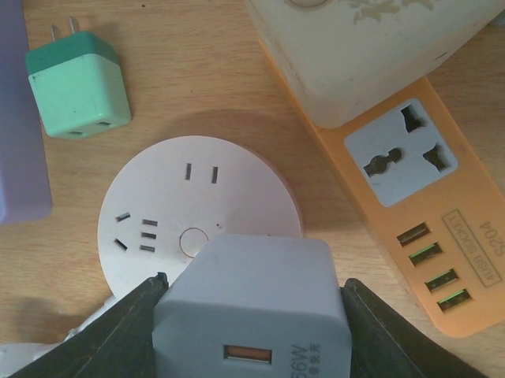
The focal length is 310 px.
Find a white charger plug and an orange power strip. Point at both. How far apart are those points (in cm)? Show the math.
White charger plug: pixel (253, 310), depth ≈ 7.3 cm
Orange power strip: pixel (440, 234), depth ≈ 12.4 cm
Offset across the image ≈ 7.7 cm
Depth offset = 12.4 − 7.3 = 5.1 cm
Distance = √(offset across the image² + depth offset²) = √(7.7² + 5.1²) = 9.2 cm
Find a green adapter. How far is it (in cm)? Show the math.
Position in the image: (74, 71)
Edges: (32, 92), (119, 64)
Apparent size = √((119 − 32)² + (92 − 64)²) = 91 px
Actual size ≈ 4.5 cm
Distance = focal length × actual size ÷ apparent size = 310 × 4.5 ÷ 91 = 15.3 cm
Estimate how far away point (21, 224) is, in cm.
19.3
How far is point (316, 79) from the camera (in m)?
0.076
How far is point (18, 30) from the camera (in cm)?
18.0
